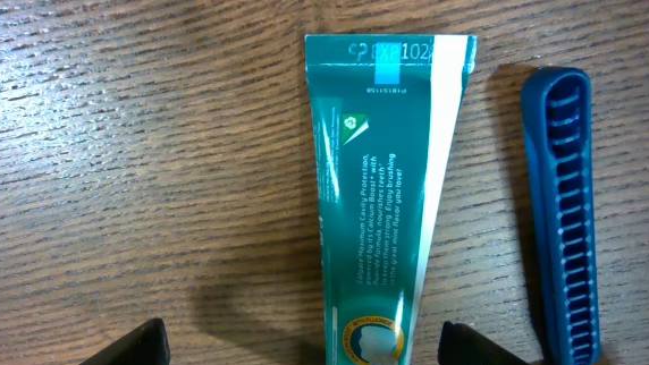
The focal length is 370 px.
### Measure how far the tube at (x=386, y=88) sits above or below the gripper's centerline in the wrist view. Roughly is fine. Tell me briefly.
Roughly 62 millimeters up.

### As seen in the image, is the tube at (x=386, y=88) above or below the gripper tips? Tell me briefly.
The tube at (x=386, y=88) appears above the gripper tips in the image.

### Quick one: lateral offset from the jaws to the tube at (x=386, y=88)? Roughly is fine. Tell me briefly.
Close to 14 millimeters to the right.

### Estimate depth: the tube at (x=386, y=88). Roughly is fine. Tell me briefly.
Estimated at 69 millimeters.

